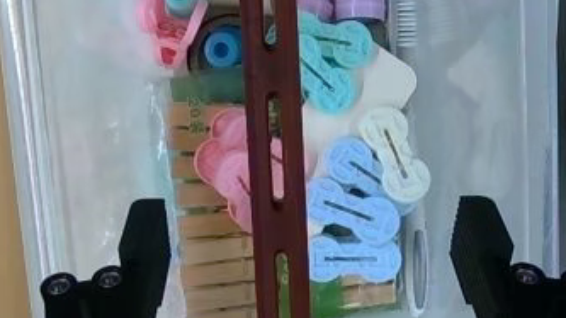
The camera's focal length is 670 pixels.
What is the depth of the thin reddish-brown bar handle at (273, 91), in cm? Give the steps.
Physical size ≈ 1.7 cm
Endpoints: (244, 93), (299, 90)
Apparent size = √((299 − 244)² + (93 − 90)²) = 55 px
Depth = focal length × physical size / apparent size = 670 × 1.7 / 55 = 20.7 cm
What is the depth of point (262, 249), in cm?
22.0
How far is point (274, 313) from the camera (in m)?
0.225
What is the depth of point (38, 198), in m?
0.252
